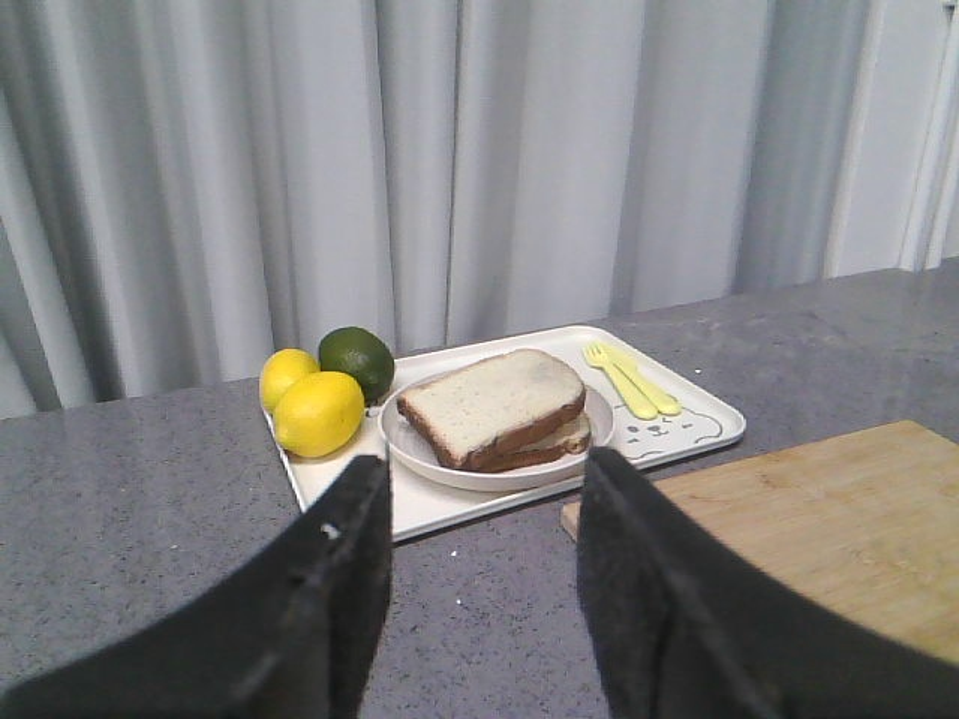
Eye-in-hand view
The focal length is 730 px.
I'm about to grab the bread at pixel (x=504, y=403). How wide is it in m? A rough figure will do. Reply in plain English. 0.14 m or so.
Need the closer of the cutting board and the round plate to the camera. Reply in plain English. The cutting board is closer.
